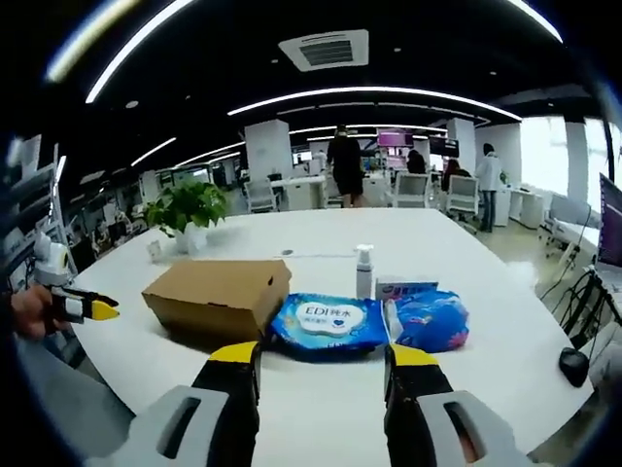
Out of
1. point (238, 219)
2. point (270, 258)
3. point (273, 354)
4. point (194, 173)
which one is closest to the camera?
point (273, 354)

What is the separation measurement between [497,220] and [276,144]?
5539 millimetres

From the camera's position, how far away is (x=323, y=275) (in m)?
0.506

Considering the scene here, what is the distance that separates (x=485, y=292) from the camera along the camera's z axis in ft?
1.147

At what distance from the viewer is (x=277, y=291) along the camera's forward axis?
13.75 inches

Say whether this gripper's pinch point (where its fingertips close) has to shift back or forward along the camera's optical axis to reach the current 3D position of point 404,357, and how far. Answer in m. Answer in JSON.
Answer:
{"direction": "back", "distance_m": 0.044}

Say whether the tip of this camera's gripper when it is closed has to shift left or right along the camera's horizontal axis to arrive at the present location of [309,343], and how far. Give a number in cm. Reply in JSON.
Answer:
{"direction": "left", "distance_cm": 2.7}

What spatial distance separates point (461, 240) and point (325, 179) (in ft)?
9.085

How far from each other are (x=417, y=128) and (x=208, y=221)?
685.3 cm

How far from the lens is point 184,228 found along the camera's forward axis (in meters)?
0.618

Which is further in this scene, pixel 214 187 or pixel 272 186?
pixel 272 186

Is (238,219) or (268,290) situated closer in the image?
(268,290)

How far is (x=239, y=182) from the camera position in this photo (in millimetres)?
5321

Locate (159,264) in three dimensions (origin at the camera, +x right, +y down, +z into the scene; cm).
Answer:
(-66.1, 5.9, 65.8)

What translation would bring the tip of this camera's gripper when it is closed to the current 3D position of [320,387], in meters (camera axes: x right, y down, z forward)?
(-0.012, 0.129, 0.104)

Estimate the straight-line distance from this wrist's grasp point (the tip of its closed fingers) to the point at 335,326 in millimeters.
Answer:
180

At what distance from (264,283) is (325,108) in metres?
5.977

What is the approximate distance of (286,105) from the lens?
426.0 centimetres

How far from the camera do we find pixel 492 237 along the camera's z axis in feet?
8.530

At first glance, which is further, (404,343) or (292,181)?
(292,181)

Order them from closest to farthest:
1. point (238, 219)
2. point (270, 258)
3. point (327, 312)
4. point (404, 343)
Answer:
1. point (404, 343)
2. point (327, 312)
3. point (270, 258)
4. point (238, 219)

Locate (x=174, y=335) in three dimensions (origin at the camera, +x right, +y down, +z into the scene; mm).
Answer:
(-299, 175, 317)

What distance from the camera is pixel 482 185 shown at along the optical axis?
2427mm

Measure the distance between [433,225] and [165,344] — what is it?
0.980 metres

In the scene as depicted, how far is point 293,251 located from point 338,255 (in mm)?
151

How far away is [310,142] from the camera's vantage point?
557.9cm

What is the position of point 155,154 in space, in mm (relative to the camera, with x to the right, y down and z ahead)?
(-4754, -2748, 3999)
